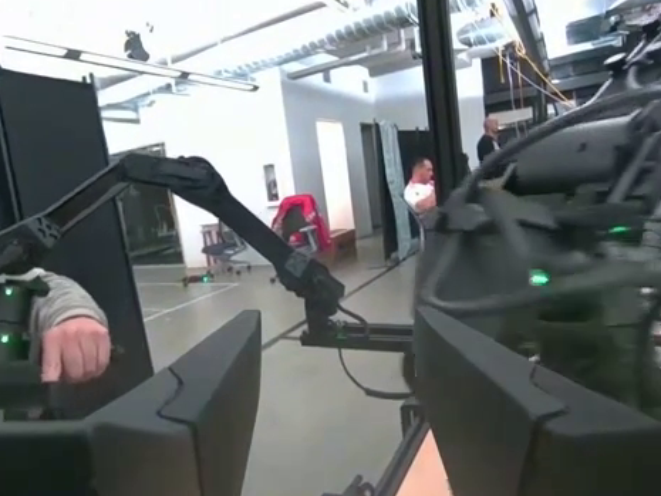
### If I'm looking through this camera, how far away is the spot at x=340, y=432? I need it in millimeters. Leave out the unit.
2131

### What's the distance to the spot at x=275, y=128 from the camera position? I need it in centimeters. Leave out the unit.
538.2

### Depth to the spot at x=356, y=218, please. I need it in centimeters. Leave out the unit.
561.6

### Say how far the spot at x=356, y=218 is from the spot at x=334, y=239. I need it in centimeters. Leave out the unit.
38.3

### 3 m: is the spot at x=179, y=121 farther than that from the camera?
Yes

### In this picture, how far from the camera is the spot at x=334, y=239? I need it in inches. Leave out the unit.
216.6

